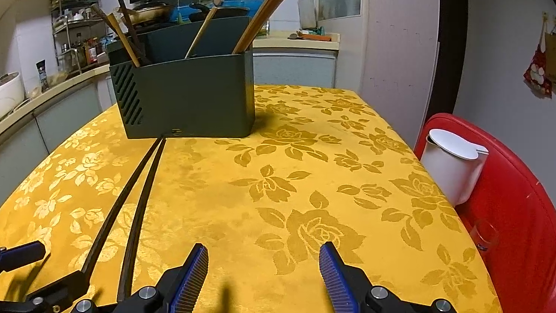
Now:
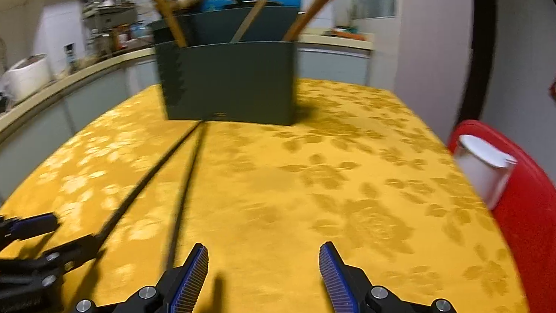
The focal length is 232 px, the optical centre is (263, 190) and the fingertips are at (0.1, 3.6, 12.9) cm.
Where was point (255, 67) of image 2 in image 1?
[206, 82]
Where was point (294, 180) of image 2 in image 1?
[243, 194]
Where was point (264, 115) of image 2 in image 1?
[220, 128]
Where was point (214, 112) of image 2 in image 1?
[173, 128]
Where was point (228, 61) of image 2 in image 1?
[180, 78]
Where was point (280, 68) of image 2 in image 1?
[231, 81]
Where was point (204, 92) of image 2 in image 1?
[161, 110]
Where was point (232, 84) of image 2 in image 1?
[186, 101]
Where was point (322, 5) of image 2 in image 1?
[269, 13]
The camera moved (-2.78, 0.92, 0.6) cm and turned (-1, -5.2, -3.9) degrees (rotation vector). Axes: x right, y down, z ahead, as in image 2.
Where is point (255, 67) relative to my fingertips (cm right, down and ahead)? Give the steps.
Same point in image 1: (206, 82)
Lens distortion: too large to triangulate
Depth ≈ 25.6 cm
Right of the camera ≈ -1.0 cm
Down from the camera ≈ -15.2 cm
Offset = (right, down, depth) - fingertips = (-1.0, -15.2, 25.6) - (0.1, 3.6, 12.9) = (-1.1, -18.8, 12.7) cm
Would closing now pinch that exact spot? no
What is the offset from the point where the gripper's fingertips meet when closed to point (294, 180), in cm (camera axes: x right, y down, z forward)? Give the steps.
Same point in image 1: (243, 194)
Lens distortion: small
Corrected for the turn = (243, 194) rotated by (1, 5.2, 3.9) degrees = (264, 189)
Parallax in x = 264 - 294 = -30 px
Pixels from centre = 264 - 263 = 1 px
Depth = (focal length * move right - pixels from centre * move ahead) / parallax = (232 * (-2.78) - 1 * 0.6) / (-30) = (-644.96 - 0.6) / (-30) = -645.56 / (-30) = 21.5 cm
Right of the camera = (x - centre x) * depth / focal length = (294 - 263) * 21.5 / 232 = 2.9 cm
Down from the camera = (y - centre y) * depth / focal length = (180 - 190) * 21.5 / 232 = -0.9 cm
Offset = (right, down, depth) - fingertips = (2.9, -0.9, 21.5) - (0.1, 3.6, 12.9) = (2.8, -4.5, 8.6) cm
Would closing now pinch that exact spot? no
